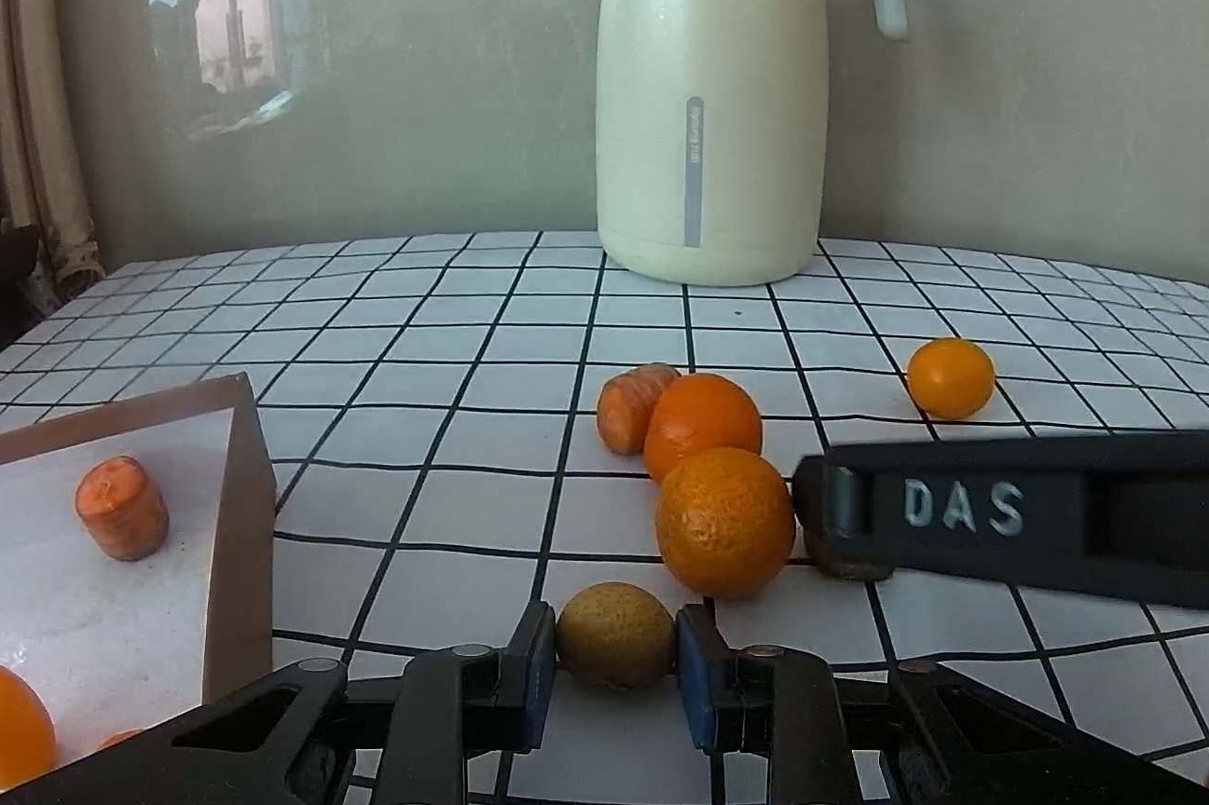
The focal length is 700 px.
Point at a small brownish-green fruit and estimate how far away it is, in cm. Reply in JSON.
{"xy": [615, 635], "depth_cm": 13.4}
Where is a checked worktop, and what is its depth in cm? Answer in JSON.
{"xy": [450, 407], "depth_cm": 27.0}
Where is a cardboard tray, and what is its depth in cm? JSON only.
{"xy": [240, 519], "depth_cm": 15.9}
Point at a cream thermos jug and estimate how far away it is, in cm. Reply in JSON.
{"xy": [716, 53], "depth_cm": 30.0}
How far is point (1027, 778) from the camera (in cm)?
6.1
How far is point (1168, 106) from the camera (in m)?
0.383
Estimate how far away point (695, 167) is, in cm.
32.9
